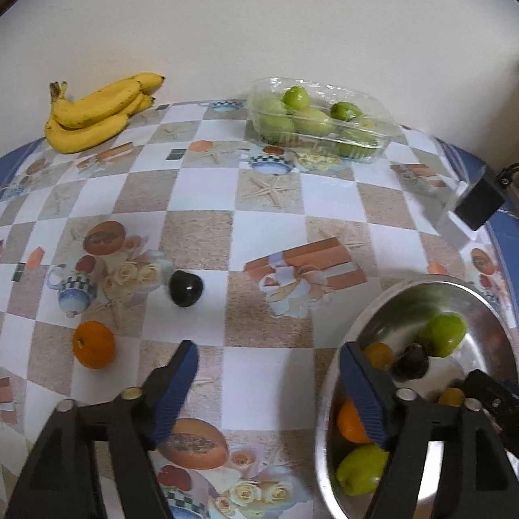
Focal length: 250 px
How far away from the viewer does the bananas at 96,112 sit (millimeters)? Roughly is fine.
235

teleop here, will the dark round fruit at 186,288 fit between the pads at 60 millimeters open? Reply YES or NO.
YES.

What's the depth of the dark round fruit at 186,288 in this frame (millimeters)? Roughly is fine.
170

